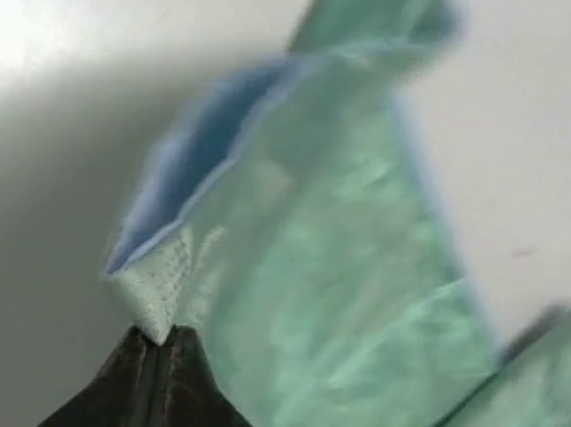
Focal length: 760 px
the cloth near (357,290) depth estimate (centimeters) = 46.3
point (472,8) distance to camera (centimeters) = 51.5
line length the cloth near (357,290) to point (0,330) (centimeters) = 21.2
